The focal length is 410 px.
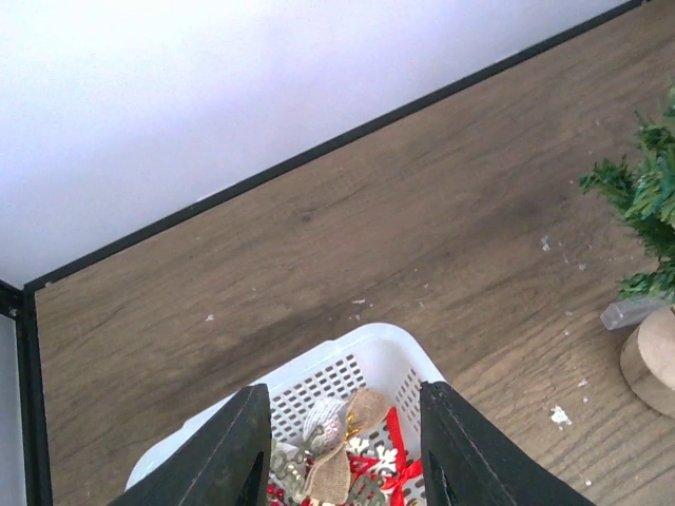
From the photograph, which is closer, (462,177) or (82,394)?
(82,394)

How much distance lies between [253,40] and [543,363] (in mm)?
486

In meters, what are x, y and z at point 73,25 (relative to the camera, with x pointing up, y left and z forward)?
(0.222, 0.258, 0.392)

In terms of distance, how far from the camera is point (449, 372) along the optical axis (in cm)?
43.6

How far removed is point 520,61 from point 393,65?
229 mm

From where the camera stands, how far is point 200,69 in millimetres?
480

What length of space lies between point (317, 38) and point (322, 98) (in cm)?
9.0

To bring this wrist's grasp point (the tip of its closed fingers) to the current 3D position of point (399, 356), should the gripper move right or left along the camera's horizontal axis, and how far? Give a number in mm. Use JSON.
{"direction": "right", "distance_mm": 49}

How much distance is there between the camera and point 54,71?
41.4 cm

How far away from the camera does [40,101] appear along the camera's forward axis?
42.9 cm

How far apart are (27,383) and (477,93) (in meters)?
0.77

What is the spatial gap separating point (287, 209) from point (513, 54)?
1.592ft

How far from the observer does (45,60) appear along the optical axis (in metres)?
0.40

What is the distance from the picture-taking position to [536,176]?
1.801ft

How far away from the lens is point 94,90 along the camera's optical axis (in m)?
0.45

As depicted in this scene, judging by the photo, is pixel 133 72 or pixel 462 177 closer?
pixel 133 72

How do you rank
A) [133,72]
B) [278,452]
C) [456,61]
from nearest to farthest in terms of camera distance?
[278,452] → [133,72] → [456,61]

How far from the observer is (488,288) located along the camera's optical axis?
479mm

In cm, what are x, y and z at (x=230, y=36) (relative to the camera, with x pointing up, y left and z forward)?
(25.1, 12.7, 46.7)

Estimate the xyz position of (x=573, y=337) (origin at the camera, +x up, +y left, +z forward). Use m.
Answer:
(-0.087, -0.246, 0.437)

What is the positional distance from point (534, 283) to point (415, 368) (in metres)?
0.21

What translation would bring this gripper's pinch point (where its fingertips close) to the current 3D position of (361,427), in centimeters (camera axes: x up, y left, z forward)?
(-12.7, -1.8, 29.4)

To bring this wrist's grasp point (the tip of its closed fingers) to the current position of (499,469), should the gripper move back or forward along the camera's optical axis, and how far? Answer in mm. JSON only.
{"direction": "back", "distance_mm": 39}

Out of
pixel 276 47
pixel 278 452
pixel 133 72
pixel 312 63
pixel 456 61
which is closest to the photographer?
pixel 278 452

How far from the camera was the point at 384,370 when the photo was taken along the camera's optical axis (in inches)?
15.26

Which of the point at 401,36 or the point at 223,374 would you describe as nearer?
the point at 223,374

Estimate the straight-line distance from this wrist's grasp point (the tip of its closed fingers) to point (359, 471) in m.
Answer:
0.33
